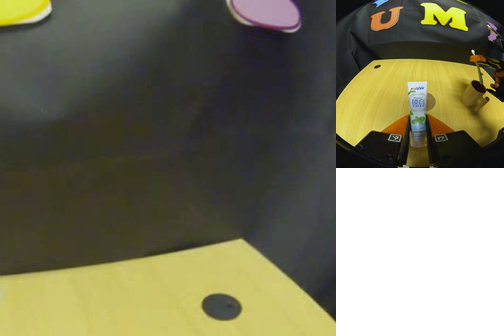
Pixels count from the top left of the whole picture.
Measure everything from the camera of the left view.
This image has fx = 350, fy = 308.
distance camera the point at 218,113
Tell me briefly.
Estimated at 0.436 m.
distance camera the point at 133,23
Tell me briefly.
Estimated at 0.353 m.
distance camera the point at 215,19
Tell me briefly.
Estimated at 0.390 m.
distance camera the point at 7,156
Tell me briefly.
Estimated at 0.338 m.
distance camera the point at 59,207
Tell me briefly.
Estimated at 0.392 m.
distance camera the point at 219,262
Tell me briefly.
Estimated at 0.509 m.
